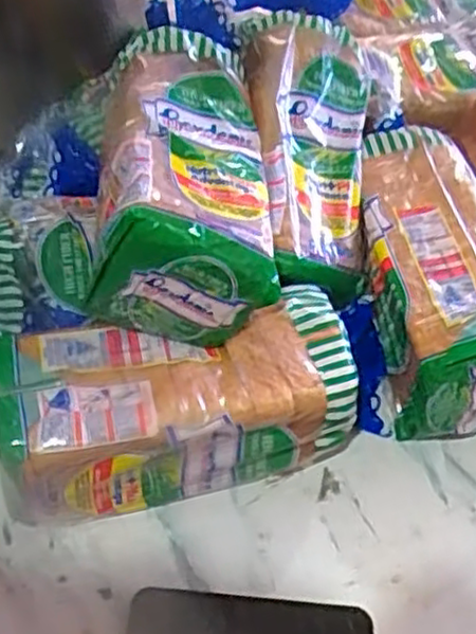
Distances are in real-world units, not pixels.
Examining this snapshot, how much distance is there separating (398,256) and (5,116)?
47.7 centimetres

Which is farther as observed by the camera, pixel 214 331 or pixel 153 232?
pixel 214 331

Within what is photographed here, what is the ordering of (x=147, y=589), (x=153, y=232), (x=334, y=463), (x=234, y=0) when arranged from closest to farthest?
(x=153, y=232) → (x=147, y=589) → (x=334, y=463) → (x=234, y=0)

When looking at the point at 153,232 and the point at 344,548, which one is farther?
the point at 344,548

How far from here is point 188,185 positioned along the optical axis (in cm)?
53.7

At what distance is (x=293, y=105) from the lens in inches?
25.15

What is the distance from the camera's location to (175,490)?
56.5 cm

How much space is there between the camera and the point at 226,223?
1.710 feet

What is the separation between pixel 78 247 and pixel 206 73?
0.19m

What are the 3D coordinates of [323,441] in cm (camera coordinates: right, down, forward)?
(6.5, 9.5, 57.7)

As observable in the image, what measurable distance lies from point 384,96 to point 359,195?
130 millimetres

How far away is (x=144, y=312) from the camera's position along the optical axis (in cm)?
53.8

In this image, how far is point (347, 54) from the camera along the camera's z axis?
67.4 cm

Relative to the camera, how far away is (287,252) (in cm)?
59.0

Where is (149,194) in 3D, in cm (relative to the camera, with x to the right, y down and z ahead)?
(-6.2, -8.7, 51.4)

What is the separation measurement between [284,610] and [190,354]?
0.624ft

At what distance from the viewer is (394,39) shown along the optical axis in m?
0.80

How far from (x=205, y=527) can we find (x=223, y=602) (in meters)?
0.06

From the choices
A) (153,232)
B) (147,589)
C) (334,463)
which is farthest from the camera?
(334,463)

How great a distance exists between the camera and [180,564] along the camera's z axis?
562 mm

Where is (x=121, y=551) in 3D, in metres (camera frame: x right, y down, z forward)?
(-0.087, 0.174, 0.568)

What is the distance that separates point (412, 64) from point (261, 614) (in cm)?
55.4
